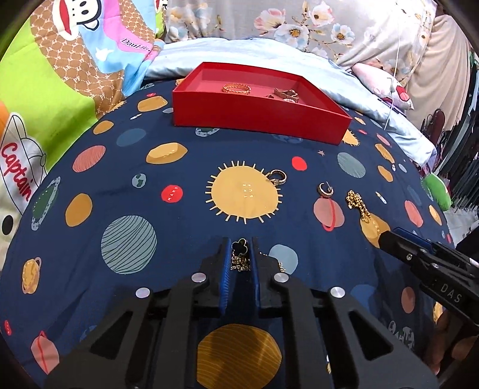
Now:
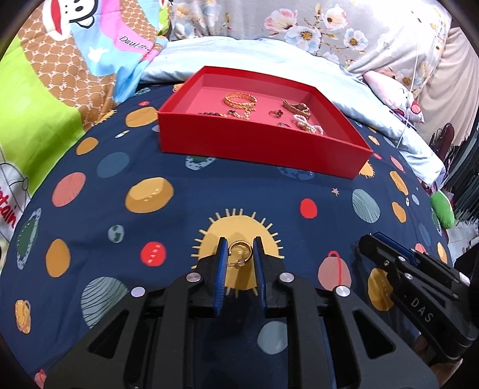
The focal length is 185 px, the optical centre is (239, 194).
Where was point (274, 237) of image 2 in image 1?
[272, 182]
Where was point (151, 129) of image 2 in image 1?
[162, 112]
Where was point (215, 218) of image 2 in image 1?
[223, 168]
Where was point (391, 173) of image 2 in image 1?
[377, 145]
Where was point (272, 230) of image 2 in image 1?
[270, 177]
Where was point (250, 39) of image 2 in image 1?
[241, 39]
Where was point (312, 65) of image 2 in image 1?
[301, 60]
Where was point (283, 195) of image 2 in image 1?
[278, 152]
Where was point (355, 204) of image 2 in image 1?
[341, 163]
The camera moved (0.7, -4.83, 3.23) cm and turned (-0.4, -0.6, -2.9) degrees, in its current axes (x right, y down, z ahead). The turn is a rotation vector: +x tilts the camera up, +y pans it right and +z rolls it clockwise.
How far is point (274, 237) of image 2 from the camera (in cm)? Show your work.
Same point in image 1: (272, 182)
Lens distortion: small
With the camera's turn undone = (272, 182) rotated by (0.4, 0.6, 2.9) degrees = (275, 182)
Disparity in y = 182 − 237 = -55 px
Pixels from centre = 182 − 194 = -12 px
Depth = (focal length × move down − pixels from centre × move ahead) / disparity = (185 × (-4.83) − (-12) × 3.23) / (-55) = (-893.55 − (-38.76)) / (-55) = -854.79 / (-55) = 15.5 cm
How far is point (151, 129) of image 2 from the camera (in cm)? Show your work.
Same point in image 1: (162, 112)
Lens distortion: too large to triangulate
Depth by eye ≈ 21.3 cm
